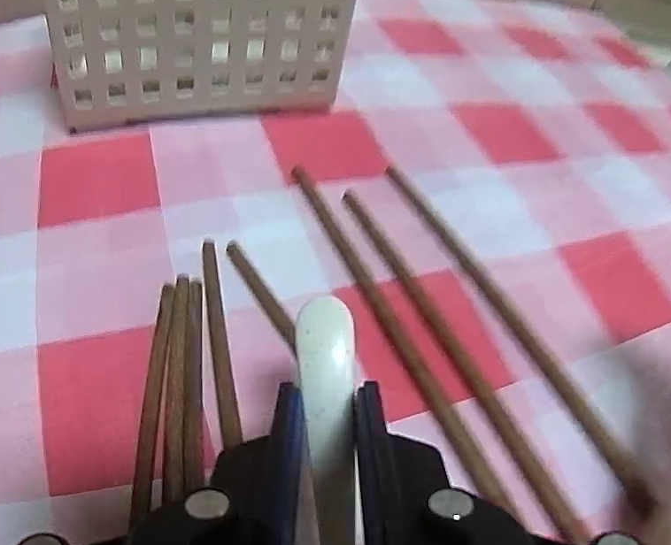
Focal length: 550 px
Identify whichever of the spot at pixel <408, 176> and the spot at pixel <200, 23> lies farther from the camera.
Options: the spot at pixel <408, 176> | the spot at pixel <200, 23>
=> the spot at pixel <408, 176>
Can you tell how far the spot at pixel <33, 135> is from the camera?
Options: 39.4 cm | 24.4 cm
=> 24.4 cm
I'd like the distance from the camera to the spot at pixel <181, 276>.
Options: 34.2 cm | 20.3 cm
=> 20.3 cm
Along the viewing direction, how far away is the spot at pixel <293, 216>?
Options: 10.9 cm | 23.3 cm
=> 23.3 cm
